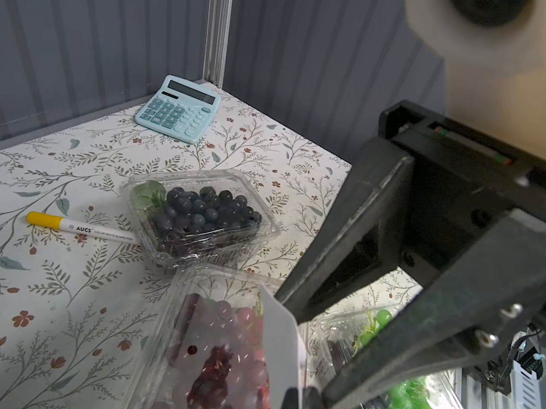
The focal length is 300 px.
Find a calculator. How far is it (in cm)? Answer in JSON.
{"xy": [179, 111], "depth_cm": 59.8}
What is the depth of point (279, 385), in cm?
9.9
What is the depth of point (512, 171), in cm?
9.7
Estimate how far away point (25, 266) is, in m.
0.336
